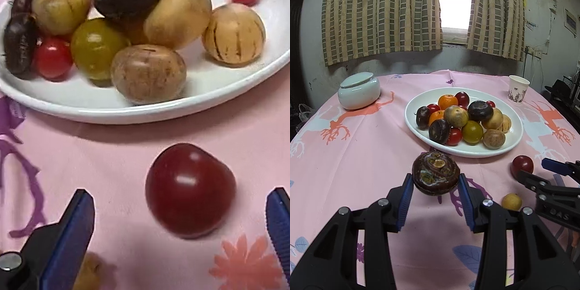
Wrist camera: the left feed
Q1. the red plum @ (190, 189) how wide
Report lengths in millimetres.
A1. 39

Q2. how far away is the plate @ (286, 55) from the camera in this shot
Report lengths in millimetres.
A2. 175

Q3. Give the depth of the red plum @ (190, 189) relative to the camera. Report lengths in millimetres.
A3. 131

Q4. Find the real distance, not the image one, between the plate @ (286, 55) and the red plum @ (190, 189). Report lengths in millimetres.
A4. 93

